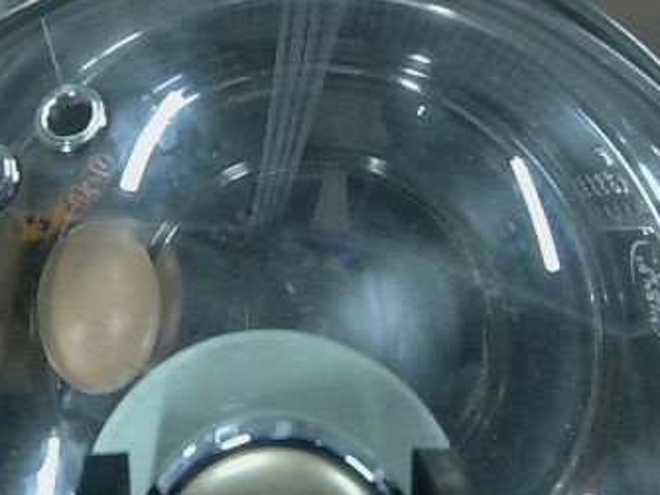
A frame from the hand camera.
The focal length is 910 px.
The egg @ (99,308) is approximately 4.2 cm in width.
